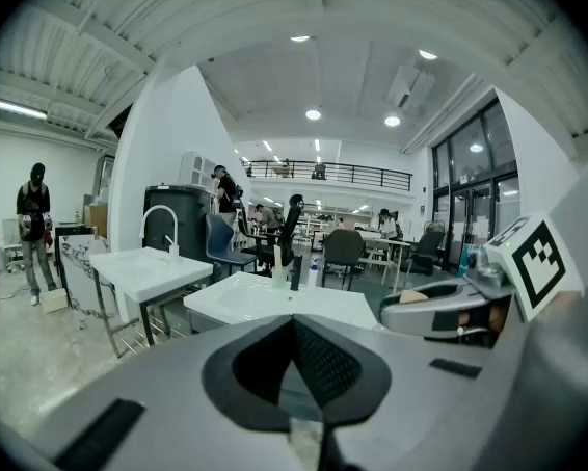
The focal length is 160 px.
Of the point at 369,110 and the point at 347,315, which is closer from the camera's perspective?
the point at 347,315

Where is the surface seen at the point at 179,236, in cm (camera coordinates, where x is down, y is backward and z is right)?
(0.6, -113.4, -96.0)

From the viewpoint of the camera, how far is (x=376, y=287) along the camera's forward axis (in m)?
2.138

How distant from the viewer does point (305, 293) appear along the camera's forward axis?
703 mm

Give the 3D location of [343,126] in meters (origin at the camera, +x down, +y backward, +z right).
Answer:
(-4.145, -5.121, 1.879)

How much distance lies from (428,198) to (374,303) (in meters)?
5.147

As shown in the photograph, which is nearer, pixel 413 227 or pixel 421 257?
pixel 421 257

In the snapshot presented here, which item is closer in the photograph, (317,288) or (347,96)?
(317,288)

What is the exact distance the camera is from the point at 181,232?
3.732 ft

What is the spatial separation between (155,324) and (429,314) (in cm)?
152.0

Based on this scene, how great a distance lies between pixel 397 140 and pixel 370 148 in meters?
1.136

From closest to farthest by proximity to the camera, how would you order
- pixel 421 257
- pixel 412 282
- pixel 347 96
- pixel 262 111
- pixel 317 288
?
pixel 317 288 < pixel 421 257 < pixel 412 282 < pixel 347 96 < pixel 262 111

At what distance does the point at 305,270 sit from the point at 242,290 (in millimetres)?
2193

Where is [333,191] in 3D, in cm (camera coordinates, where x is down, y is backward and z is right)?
(-165.4, -571.5, 151.2)

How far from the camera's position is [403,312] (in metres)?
0.114

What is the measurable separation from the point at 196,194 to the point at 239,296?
1.038m

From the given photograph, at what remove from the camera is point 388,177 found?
215.47 inches

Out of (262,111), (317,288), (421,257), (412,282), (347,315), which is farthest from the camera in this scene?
(262,111)

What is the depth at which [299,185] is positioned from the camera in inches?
232.04

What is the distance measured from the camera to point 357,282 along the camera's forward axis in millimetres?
2313

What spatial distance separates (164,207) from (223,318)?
69.7 centimetres

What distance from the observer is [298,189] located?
6.024 metres

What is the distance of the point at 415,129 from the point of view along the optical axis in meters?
4.245
